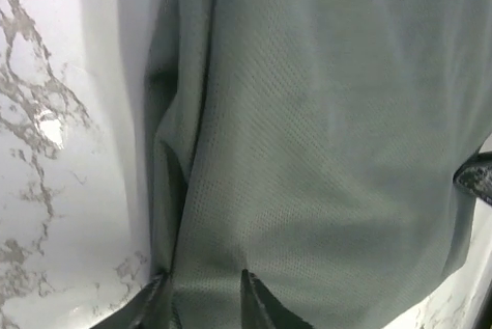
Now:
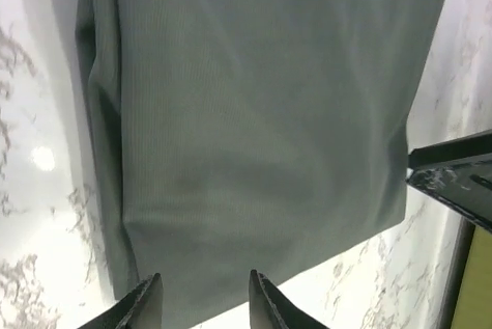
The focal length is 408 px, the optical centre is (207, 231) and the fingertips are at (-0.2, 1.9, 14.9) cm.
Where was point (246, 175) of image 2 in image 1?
[321, 240]
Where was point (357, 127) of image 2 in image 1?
[440, 176]
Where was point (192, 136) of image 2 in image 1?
[268, 197]
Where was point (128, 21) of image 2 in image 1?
[217, 65]
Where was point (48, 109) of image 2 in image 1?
[102, 168]
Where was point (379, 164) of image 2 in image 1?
[451, 208]
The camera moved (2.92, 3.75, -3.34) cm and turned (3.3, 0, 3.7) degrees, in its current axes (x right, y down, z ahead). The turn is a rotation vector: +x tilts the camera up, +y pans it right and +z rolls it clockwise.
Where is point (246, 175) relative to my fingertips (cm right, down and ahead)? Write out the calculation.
In image 1: (321, 240)
Lens distortion: small
Corrected for the turn = (321, 240) rotated by (-3.3, 0, -3.7) degrees = (322, 256)
Parallax in y = 256 - 175 = 81 px
Pixels from centre = 256 - 231 = 25 px
Depth = (focal length × move down - pixels from centre × move ahead) / parallax = (408 × 3.75 - 25 × (-3.34)) / 81 = (1530 - (-83.5)) / 81 = 1613.5 / 81 = 19.9 cm
Right of the camera = (x - centre x) × depth / focal length = (246 - 207) × 19.9 / 408 = 1.9 cm
Down from the camera = (y - centre y) × depth / focal length = (175 - 231) × 19.9 / 408 = -2.7 cm
Offset = (right, down, depth) - fingertips = (1.9, -2.7, 19.9) - (-0.2, 1.9, 14.9) = (2.1, -4.6, 5.0) cm
Would closing now pinch that exact spot? no
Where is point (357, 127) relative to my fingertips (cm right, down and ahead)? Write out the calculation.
In image 1: (440, 176)
Lens distortion: small
Corrected for the turn = (440, 176) rotated by (-3.3, 0, -3.7) degrees = (435, 185)
Parallax in x = 435 - 357 = 78 px
Pixels from centre = 435 - 207 = 228 px
Depth = (focal length × move right - pixels from centre × move ahead) / parallax = (408 × 2.92 - 228 × (-3.34)) / 78 = (1191.36 - (-761.52)) / 78 = 1952.88 / 78 = 25.0 cm
Right of the camera = (x - centre x) × depth / focal length = (357 - 207) × 25.0 / 408 = 9.2 cm
Down from the camera = (y - centre y) × depth / focal length = (127 - 231) × 25.0 / 408 = -6.4 cm
Offset = (right, down, depth) - fingertips = (9.2, -6.4, 25.0) - (-0.2, 1.9, 14.9) = (9.4, -8.3, 10.1) cm
Would closing now pinch that exact spot? no
